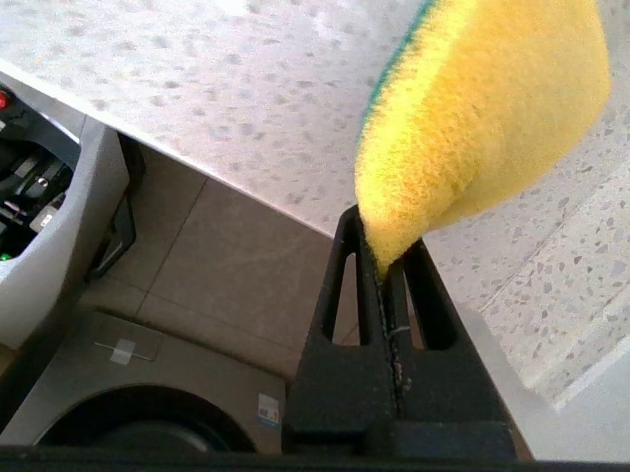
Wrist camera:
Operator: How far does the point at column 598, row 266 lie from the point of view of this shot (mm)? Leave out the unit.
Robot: 159
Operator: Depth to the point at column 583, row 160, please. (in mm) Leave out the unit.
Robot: 165
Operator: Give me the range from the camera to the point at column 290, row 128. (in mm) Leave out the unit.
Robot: 137
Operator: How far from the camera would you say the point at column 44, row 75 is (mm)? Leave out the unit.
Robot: 124
